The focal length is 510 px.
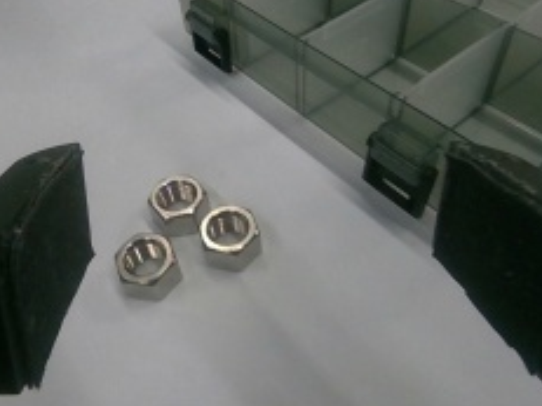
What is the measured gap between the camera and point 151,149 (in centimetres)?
22.4

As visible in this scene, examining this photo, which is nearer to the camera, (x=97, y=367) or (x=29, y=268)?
(x=29, y=268)

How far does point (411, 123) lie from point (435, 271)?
0.052m

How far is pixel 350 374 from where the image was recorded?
161 mm

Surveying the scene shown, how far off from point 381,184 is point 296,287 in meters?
0.051

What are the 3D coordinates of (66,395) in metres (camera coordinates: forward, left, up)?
(0.157, 0.065, -0.061)

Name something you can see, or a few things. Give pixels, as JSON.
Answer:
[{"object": "smoky clear compartment box", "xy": [446, 38]}]

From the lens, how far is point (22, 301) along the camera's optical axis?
0.229 ft

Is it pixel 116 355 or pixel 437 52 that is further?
pixel 437 52

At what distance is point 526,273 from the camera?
83mm

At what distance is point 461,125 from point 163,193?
0.130m

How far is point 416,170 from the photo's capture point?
17.4 cm

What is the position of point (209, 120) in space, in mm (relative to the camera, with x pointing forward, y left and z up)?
(234, 29, 38)

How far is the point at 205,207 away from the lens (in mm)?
197

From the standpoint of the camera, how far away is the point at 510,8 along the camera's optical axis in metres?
0.275

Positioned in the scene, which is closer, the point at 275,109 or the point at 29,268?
the point at 29,268

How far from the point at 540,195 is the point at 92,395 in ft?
0.452

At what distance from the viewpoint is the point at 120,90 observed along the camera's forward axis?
0.251m
